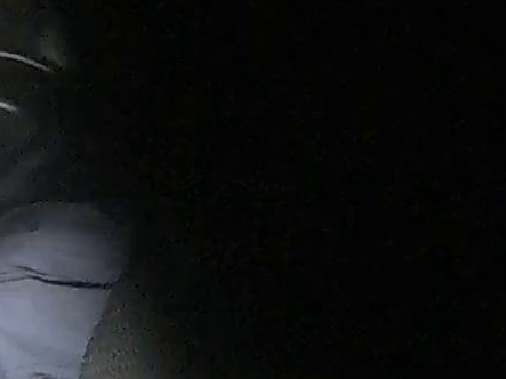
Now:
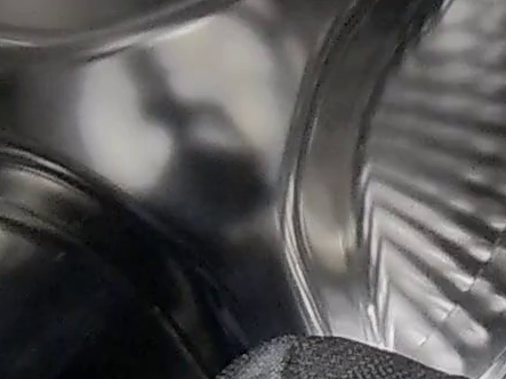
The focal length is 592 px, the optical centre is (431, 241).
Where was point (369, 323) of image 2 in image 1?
hidden
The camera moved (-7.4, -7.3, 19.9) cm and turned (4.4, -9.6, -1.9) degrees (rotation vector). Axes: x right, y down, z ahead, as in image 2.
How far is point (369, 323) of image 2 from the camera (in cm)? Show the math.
Match in image 1: hidden, so can't triangulate
Depth ≈ 28.3 cm
